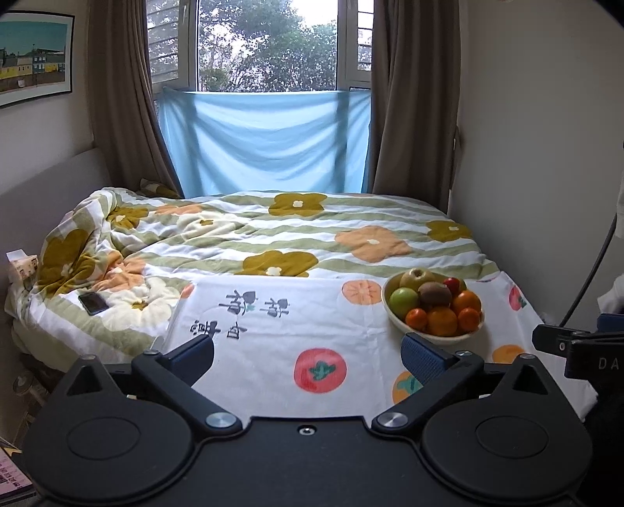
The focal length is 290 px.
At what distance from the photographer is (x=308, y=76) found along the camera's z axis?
1.454 m

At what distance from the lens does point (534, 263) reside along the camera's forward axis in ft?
2.958

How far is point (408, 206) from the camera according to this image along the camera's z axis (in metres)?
1.442

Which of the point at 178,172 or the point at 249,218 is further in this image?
the point at 178,172

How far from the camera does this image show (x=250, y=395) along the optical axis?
1.218 feet

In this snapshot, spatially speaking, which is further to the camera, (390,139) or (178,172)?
(178,172)

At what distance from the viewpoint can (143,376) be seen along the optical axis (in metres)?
0.079

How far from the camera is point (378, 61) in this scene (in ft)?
4.117

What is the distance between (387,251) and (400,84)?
3.213 ft

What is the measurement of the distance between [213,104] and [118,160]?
70.6 centimetres

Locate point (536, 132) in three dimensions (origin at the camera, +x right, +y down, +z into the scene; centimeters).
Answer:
(91.0, -54.7, 78.5)

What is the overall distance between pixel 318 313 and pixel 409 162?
1390 mm

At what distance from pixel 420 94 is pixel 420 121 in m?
0.170

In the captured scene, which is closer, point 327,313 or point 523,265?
point 327,313

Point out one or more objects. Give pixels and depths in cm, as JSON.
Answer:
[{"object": "bowl", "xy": [394, 318], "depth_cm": 45.4}]

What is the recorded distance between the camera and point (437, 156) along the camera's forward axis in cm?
152.1

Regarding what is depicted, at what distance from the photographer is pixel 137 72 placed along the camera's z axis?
118.0 centimetres

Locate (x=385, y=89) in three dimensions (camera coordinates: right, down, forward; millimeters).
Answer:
(435, -1008, 1355)
